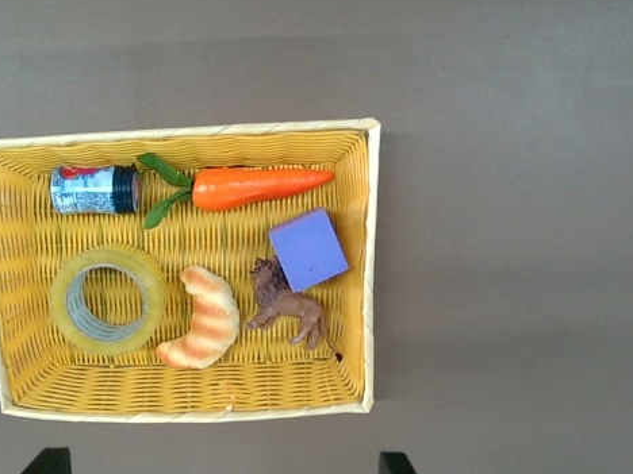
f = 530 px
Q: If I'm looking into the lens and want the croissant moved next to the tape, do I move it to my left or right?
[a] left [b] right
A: b
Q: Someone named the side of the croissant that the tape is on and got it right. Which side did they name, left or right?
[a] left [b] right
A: a
